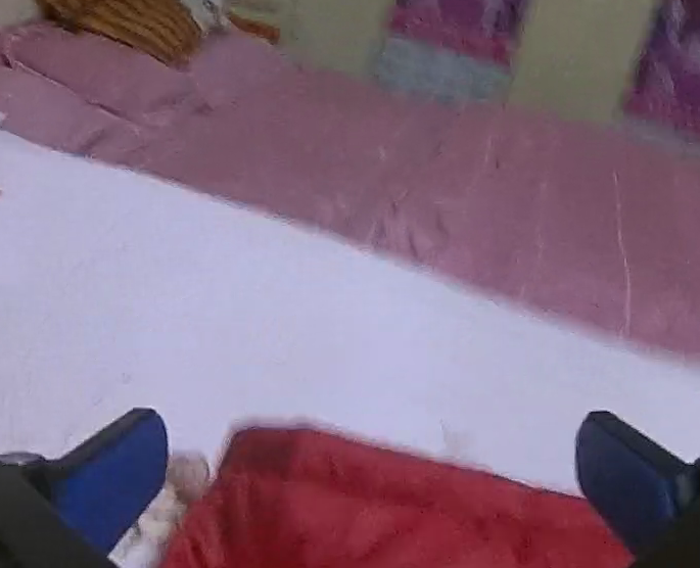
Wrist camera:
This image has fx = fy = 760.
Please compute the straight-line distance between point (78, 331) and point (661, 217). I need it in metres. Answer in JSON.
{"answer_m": 1.30}
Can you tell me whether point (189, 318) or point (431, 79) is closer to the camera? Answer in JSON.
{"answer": "point (189, 318)"}
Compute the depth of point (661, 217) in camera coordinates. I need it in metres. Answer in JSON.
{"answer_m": 1.40}
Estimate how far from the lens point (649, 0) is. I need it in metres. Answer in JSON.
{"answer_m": 1.98}
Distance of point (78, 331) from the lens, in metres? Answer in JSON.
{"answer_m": 0.33}
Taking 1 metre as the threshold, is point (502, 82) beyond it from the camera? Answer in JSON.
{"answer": true}
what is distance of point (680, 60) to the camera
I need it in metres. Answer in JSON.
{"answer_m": 2.03}
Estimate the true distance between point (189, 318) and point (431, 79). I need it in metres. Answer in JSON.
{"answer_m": 2.02}
